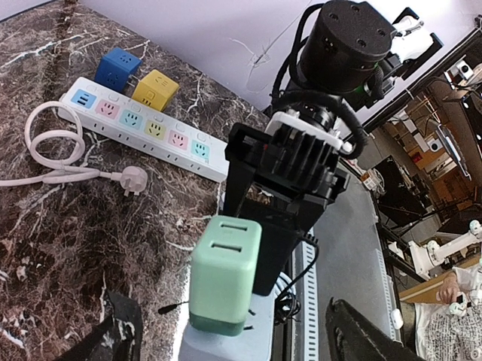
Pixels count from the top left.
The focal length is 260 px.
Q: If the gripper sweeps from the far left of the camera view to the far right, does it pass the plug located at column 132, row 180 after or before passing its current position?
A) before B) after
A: A) before
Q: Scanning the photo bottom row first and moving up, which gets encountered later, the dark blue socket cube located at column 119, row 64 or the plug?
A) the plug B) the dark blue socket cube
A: B) the dark blue socket cube
